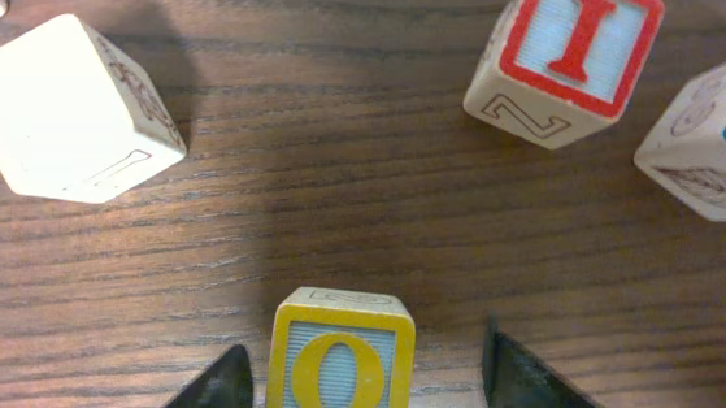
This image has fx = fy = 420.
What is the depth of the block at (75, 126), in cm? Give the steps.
Real size: about 4.2 cm
Opposite edges: (25, 34), (114, 196)
Size in the image = sqrt((114 - 25)^2 + (196 - 34)^2) = 185 px
Distance = focal length * real size / size in the image = 420 * 4.2 / 185 = 9.5 cm
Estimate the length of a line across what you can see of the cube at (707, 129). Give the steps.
Real size: about 3.8 cm
Opposite edges: (707, 73), (707, 217)
Size in the image = 217 - 73 = 144 px
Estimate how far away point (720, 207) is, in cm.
10.9
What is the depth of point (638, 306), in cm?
11.8
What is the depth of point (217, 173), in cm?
11.9
